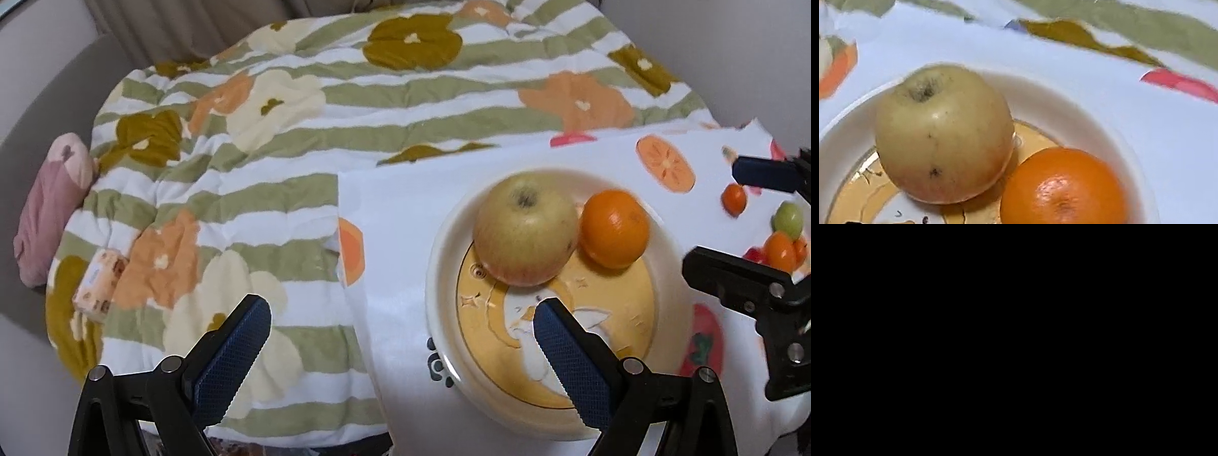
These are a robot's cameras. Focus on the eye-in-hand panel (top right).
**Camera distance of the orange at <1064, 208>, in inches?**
6.5 in.

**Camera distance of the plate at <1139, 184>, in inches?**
7.3 in.

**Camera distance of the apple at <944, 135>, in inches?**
6.7 in.

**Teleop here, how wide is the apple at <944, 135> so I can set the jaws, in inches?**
2.7 in.

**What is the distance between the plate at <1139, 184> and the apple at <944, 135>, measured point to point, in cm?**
9.4 cm.

